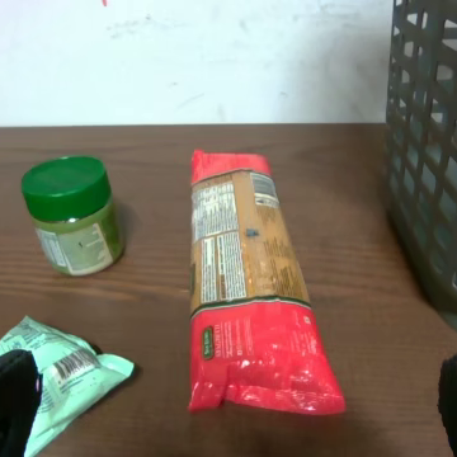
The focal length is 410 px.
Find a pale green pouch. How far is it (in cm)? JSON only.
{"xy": [80, 373], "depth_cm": 24.0}
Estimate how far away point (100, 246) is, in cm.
34.5
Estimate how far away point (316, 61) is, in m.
0.556
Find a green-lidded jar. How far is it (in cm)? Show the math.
Position in the image: (64, 185)
Edges: (58, 159), (90, 271)
Size in pixels = sqrt((90 - 58)^2 + (271 - 159)^2) = 116 px
Physical size: about 9.8 cm
Distance = focal length * physical size / size in pixels = 410 * 9.8 / 116 = 34.6 cm
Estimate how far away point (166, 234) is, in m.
0.400
